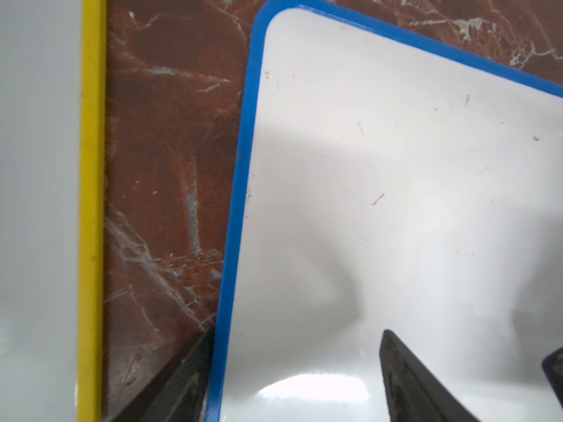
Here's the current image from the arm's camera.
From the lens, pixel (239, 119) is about 0.100 m away.
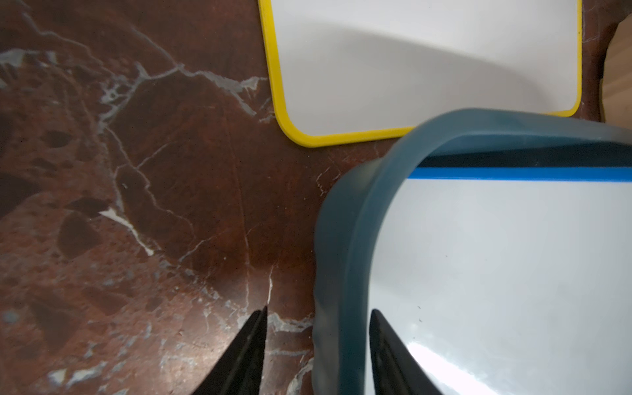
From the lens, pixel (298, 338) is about 0.132 m away.
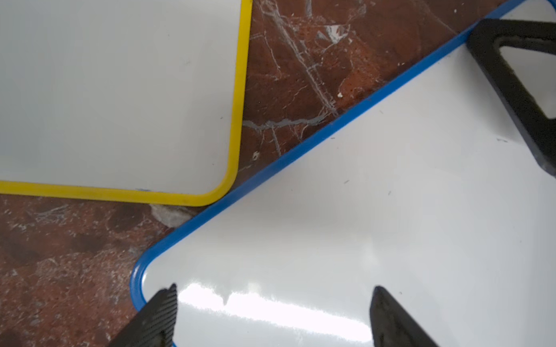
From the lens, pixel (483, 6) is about 0.163 m away.
